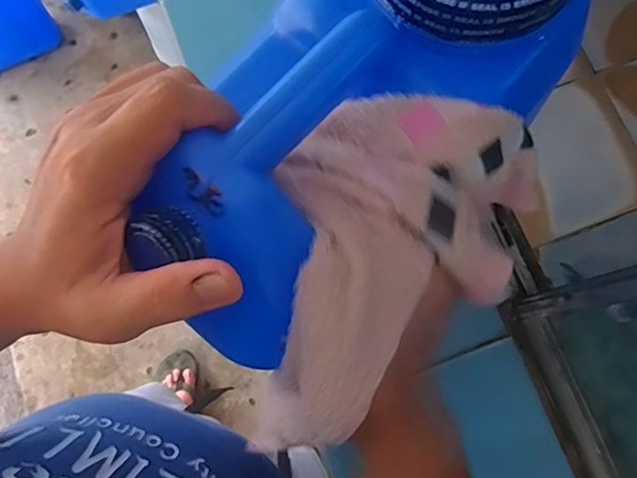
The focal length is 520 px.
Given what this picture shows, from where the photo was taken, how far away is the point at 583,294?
1.631 feet

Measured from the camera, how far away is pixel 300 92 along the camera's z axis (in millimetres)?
250

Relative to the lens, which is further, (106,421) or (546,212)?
(546,212)

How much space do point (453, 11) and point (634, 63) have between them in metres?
0.64

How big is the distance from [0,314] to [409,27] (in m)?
0.26

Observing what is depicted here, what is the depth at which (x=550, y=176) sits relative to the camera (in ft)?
2.33

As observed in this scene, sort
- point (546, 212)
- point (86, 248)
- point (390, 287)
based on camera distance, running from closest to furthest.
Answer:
point (86, 248), point (390, 287), point (546, 212)

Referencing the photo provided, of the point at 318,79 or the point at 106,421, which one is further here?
the point at 106,421

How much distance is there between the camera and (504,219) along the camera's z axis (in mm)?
702

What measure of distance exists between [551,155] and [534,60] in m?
0.46

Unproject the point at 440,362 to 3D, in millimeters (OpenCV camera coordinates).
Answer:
(147, 149, 629)

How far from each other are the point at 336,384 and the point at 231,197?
0.10m

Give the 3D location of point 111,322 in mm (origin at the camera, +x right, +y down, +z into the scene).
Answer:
(-90, 36, 228)

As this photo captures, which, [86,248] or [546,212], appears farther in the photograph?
[546,212]

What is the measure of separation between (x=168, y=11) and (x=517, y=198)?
0.61m

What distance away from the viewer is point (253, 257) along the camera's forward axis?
254mm

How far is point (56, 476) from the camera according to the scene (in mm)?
314

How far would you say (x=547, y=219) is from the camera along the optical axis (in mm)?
694

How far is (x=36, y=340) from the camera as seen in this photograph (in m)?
1.52

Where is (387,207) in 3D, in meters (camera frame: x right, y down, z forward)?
(0.035, -0.016, 0.267)

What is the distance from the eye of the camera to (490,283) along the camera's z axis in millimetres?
285

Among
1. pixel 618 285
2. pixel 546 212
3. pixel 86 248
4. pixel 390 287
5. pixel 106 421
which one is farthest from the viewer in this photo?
pixel 546 212

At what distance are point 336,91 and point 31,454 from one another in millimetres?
290
